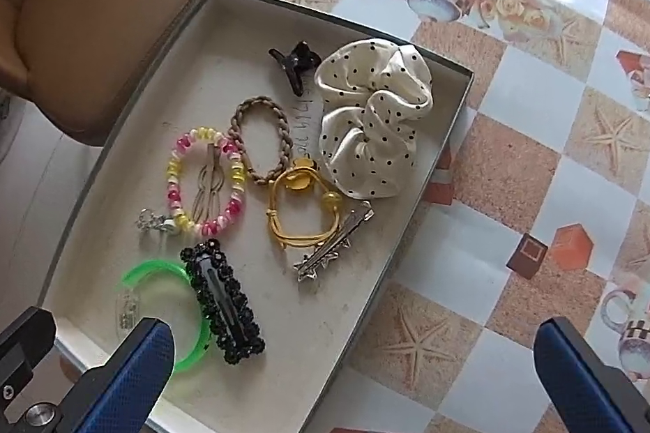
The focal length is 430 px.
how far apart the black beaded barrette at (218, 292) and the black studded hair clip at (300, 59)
~16.4 centimeters

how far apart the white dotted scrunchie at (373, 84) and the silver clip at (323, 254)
~11.0 centimeters

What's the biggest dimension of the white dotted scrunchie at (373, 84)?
~9.7 centimeters

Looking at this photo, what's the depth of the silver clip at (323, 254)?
~26.3 centimeters

